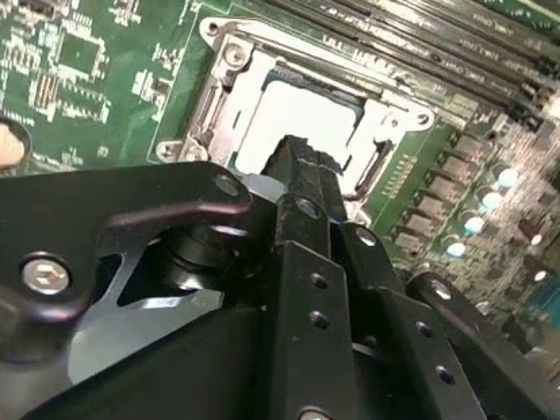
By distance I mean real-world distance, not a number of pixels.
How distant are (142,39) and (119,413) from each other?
6.88 inches

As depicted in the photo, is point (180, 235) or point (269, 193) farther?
point (269, 193)

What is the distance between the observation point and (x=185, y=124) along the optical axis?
22.4cm

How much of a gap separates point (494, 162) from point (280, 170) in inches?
5.03

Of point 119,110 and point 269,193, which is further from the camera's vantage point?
point 119,110

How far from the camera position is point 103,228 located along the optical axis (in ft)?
0.267

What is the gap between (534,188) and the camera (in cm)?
24.3

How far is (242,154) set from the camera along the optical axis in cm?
22.3

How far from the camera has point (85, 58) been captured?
21.0 centimetres

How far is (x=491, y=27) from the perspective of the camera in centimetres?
20.7

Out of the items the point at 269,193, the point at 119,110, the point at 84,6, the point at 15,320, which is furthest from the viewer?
the point at 119,110

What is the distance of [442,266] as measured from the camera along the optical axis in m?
0.264

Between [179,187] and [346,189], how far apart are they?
0.142 m

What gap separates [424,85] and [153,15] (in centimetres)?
11.0

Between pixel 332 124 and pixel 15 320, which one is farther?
pixel 332 124

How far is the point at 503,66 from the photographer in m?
0.214

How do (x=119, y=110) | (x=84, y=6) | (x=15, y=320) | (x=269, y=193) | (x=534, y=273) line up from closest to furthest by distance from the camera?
(x=15, y=320)
(x=269, y=193)
(x=84, y=6)
(x=119, y=110)
(x=534, y=273)

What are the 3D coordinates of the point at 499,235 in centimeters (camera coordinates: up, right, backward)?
(-1.2, 10.4, -25.6)

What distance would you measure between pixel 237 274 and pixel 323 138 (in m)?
0.119

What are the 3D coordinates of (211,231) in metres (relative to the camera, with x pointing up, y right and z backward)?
(-0.004, -0.013, -0.105)

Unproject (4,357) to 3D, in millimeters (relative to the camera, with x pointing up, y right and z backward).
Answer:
(-18, -34, -66)

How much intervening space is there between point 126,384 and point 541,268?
0.778 feet

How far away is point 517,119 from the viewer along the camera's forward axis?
0.704 feet
